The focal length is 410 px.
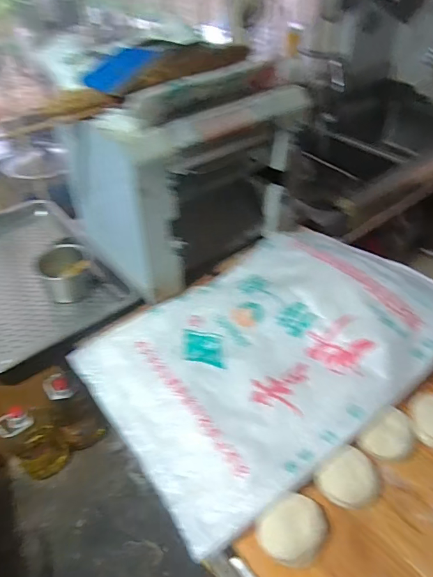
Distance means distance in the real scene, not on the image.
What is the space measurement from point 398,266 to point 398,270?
0.033 metres

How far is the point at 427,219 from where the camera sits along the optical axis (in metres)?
2.402

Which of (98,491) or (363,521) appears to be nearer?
(363,521)

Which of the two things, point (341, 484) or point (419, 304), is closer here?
point (341, 484)

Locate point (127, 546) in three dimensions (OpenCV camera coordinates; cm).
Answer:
(-30.0, 87.0, 137.9)

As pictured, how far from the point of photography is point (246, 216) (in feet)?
3.789

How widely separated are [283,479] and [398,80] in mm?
2182

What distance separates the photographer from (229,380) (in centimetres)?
80.6

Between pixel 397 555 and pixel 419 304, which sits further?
pixel 419 304

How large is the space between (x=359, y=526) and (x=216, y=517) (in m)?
0.223

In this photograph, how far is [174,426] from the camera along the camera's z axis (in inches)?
29.42

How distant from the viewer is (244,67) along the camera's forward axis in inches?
34.56

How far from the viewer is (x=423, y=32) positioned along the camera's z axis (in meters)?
1.962

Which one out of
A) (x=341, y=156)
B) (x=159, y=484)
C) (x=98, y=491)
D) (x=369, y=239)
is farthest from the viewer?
(x=369, y=239)

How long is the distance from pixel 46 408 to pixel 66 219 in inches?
28.02

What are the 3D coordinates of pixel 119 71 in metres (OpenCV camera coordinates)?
(-0.206, -0.463, 0.873)

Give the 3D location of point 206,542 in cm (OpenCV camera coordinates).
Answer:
(-1.5, 38.6, 62.2)

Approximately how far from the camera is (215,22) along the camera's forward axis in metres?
1.519

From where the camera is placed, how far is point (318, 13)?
1.900m

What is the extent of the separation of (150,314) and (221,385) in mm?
262

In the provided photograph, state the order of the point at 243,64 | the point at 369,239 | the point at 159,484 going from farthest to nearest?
the point at 369,239 > the point at 243,64 > the point at 159,484

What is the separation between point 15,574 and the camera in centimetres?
131.6

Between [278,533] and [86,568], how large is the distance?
3.456 ft
